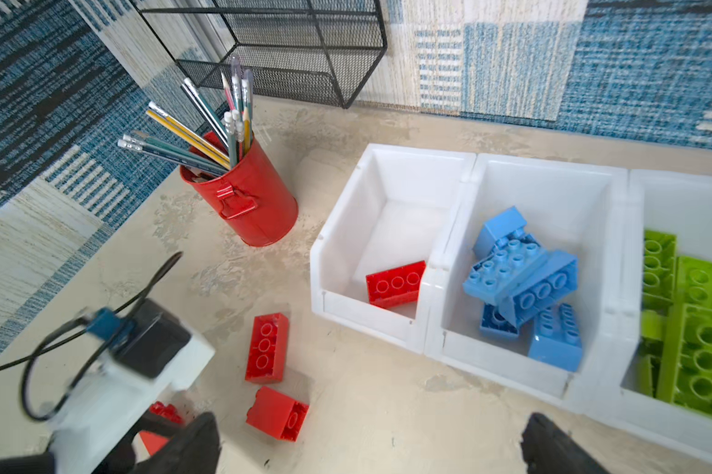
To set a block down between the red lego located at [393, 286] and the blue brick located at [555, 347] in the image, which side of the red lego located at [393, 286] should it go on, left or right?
right

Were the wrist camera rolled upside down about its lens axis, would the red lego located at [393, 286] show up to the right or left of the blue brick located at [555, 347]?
right

